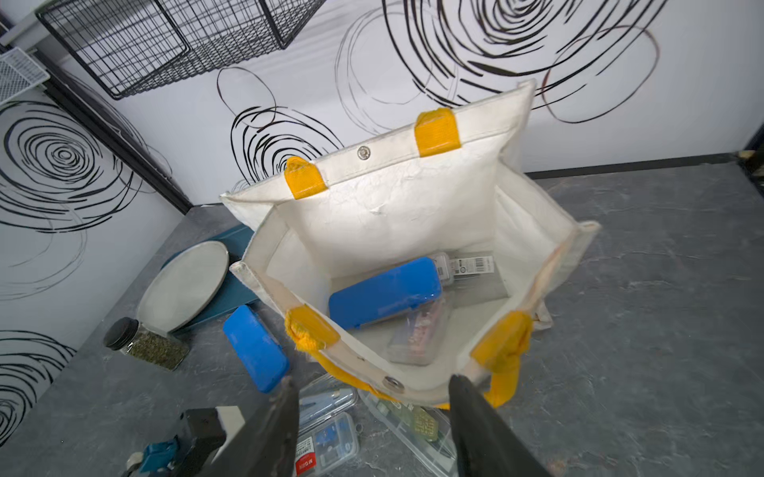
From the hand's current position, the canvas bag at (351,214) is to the left.
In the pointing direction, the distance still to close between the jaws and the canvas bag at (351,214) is 21.7 centimetres.
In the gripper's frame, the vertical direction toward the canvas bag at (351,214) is down.
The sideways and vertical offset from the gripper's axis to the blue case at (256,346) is 18.2 centimetres left and 23.3 centimetres down.
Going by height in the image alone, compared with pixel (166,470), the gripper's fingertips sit higher.
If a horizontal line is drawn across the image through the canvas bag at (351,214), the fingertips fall below it.
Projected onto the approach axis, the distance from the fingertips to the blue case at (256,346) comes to 23.0 centimetres.
